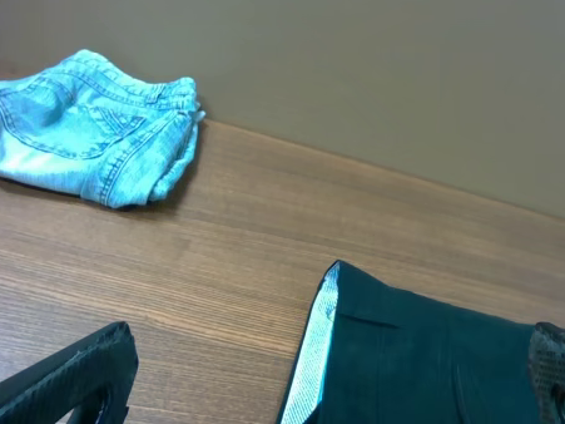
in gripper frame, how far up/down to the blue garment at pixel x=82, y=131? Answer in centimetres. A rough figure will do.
Move the gripper 5 centimetres down.
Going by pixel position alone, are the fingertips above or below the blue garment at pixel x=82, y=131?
The fingertips appear below the blue garment at pixel x=82, y=131 in the 2D image.
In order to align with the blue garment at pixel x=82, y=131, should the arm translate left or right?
Going by the photo, left.
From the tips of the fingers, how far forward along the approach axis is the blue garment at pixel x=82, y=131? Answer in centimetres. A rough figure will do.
Around 34 centimetres forward.
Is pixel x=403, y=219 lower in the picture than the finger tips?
No.
